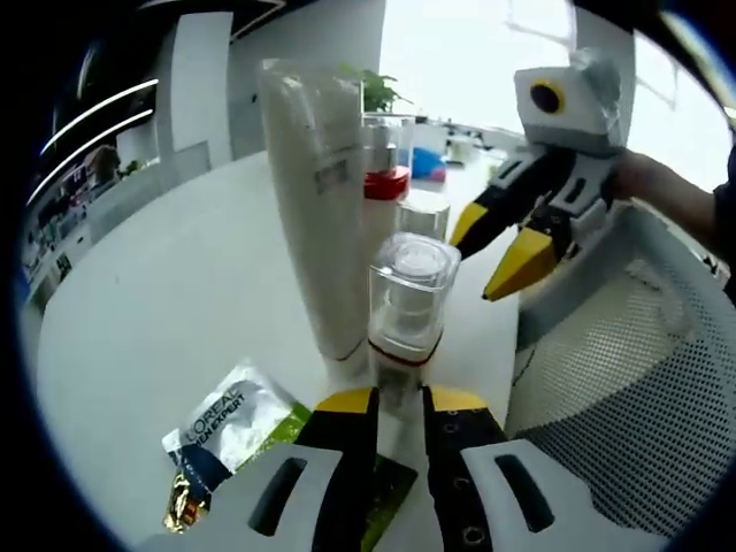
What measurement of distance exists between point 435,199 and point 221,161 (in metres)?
2.908

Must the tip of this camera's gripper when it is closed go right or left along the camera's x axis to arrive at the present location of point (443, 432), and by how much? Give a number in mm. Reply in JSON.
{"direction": "right", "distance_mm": 20}

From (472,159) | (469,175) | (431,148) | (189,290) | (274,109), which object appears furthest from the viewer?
(472,159)

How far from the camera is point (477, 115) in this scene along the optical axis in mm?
1611

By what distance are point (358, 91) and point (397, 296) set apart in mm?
91

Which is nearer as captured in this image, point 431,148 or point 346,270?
point 346,270

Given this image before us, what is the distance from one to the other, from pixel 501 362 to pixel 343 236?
165 mm

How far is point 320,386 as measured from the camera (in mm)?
162

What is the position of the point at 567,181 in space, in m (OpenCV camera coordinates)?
(0.114, -0.067, 0.118)

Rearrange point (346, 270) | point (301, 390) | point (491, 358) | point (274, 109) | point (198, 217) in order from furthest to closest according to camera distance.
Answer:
point (198, 217), point (491, 358), point (301, 390), point (346, 270), point (274, 109)

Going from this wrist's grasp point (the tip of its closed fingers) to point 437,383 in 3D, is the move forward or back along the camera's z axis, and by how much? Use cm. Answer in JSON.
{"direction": "forward", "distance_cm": 4.5}

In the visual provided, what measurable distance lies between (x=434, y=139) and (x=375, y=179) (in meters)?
0.508

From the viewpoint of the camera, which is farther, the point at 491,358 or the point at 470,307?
the point at 470,307

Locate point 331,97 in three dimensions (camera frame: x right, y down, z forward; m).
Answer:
(-0.023, -0.069, 0.069)

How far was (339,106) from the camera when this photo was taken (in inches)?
2.96

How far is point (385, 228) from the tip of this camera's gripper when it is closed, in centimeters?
8.0

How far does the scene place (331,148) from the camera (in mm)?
79

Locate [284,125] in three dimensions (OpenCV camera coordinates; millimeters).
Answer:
(-33, -49, 58)

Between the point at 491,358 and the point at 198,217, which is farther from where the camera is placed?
the point at 198,217

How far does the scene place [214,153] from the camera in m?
1.781

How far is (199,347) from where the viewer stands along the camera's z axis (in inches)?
6.67

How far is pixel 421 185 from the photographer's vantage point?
0.508 m

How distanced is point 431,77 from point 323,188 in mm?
2265

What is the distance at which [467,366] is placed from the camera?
0.596 ft

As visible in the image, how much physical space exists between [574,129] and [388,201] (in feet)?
0.446

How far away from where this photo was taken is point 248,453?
111 mm

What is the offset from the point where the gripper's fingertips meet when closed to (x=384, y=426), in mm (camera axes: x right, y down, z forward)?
(-3, 45, 19)
